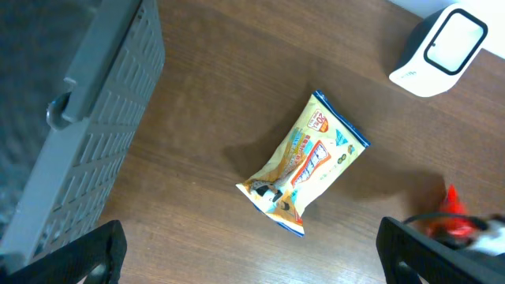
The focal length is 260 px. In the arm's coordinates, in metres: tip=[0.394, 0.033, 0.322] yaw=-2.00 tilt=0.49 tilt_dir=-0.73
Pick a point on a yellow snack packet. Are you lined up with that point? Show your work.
Yellow snack packet: pixel (323, 143)
Spot straight below the gripper: (221, 164)
Gap right in the picture ~ 0.162 m
Gap up in the picture ~ 0.039 m
Picture right, in the arm's axes = (cos(yaw), sin(yaw)) = (cos(-2.00), sin(-2.00)) = (-0.416, -0.909)
Picture up, in the arm's axes = (-sin(yaw), cos(yaw)) = (0.909, -0.416)
Move = gap right * picture right + gap up * picture up = 0.162 * (-0.416, -0.909) + 0.039 * (0.909, -0.416) = (-0.032, -0.163) m
Target = tip + move = (0.394, 0.033) + (-0.032, -0.163) = (0.362, -0.130) m
Length of the move = sqrt((-0.032)**2 + (-0.163)**2) = 0.166 m
Lined up (within 0.02 m)? 0.166 >= 0.02, so no
